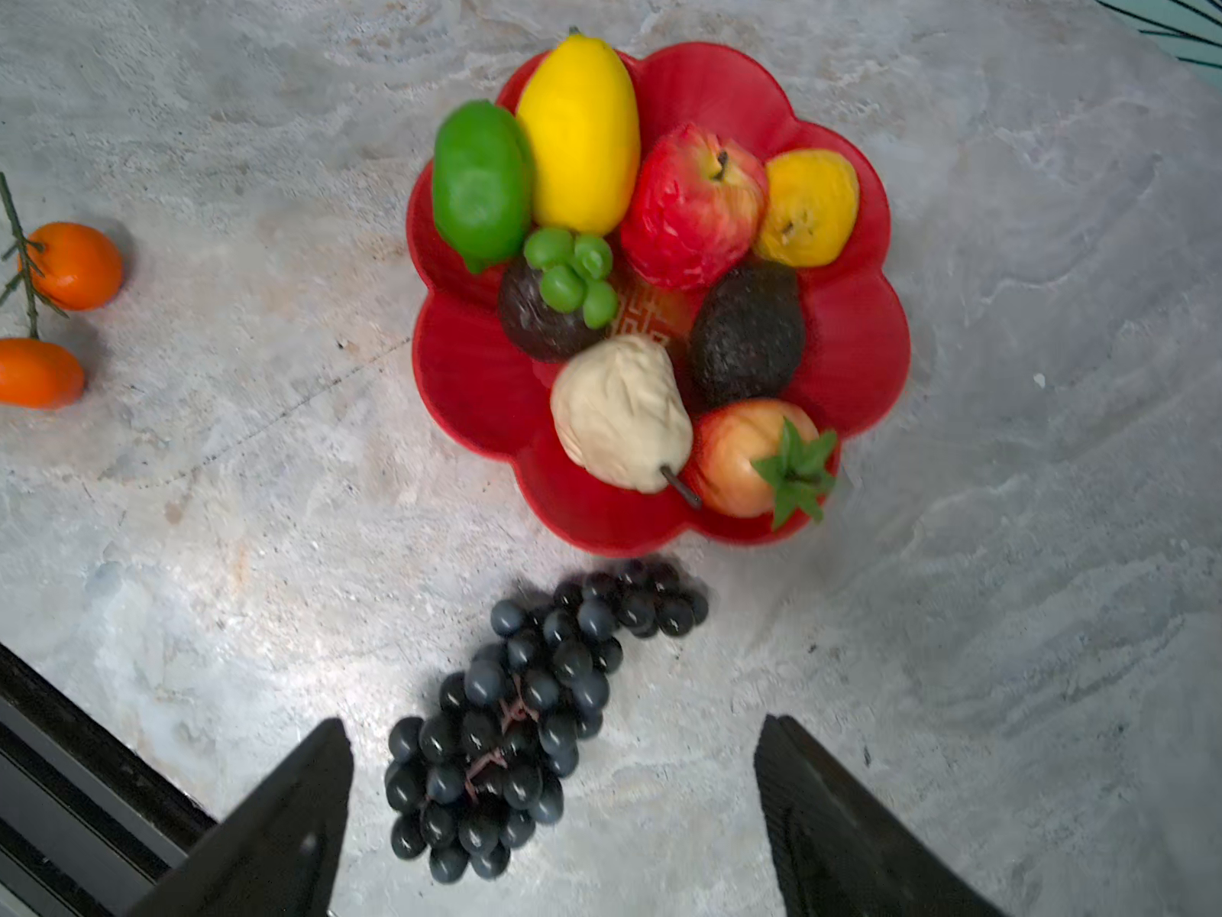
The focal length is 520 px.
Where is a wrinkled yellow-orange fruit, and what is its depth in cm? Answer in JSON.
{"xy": [809, 218], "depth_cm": 24.5}
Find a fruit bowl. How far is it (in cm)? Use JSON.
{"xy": [483, 387], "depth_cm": 26.4}
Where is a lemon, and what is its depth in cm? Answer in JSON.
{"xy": [575, 109], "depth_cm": 23.2}
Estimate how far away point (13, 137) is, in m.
0.29
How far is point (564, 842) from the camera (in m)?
0.27
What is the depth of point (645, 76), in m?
0.27
